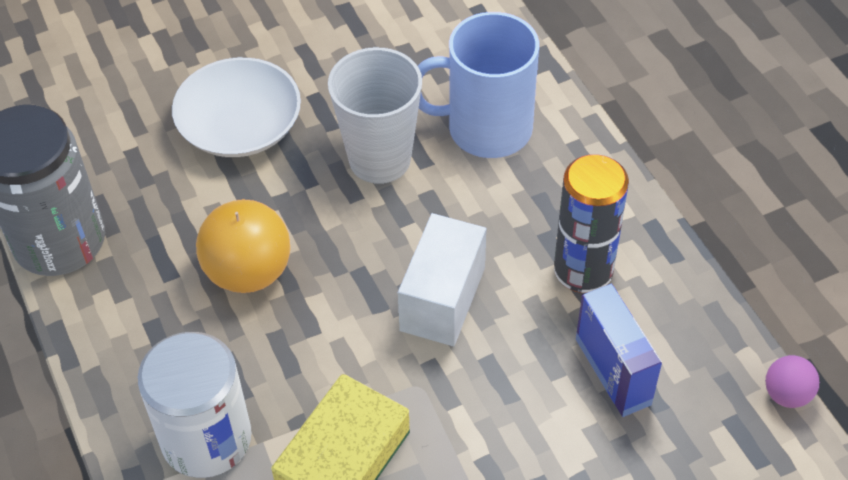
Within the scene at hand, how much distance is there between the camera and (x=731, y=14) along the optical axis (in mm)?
2688

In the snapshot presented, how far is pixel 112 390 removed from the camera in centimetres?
115.1

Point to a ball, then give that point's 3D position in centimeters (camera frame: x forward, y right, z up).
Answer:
(792, 381), at (110.2, 29.7, -11.4)

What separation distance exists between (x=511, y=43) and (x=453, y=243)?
22.4 cm

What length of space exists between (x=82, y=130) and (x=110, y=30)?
0.14 meters

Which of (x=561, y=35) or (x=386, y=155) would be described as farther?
(x=561, y=35)

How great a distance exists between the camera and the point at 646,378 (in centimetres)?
109.0

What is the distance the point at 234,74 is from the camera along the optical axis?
4.384 feet

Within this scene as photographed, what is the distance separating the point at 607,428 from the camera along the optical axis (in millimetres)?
1123

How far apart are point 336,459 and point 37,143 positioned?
0.36m

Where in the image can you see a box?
(617,350)

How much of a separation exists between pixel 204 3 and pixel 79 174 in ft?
1.09

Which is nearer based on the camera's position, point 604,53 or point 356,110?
point 356,110

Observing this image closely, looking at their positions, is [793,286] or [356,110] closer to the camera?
[356,110]

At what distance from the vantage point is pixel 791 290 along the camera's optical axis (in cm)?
230.3

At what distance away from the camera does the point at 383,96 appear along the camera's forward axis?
4.167ft

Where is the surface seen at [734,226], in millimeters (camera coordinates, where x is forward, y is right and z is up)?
(2383, 541, 24)

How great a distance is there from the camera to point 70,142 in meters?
1.14

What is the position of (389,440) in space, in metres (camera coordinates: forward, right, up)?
(1.079, -0.027, -0.158)
